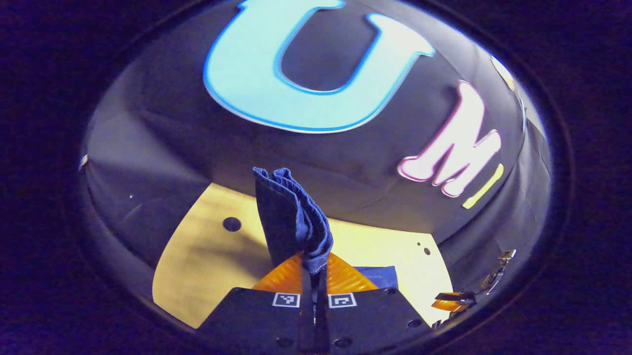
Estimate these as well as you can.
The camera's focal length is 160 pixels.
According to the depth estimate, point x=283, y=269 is 9.5 cm from the camera.
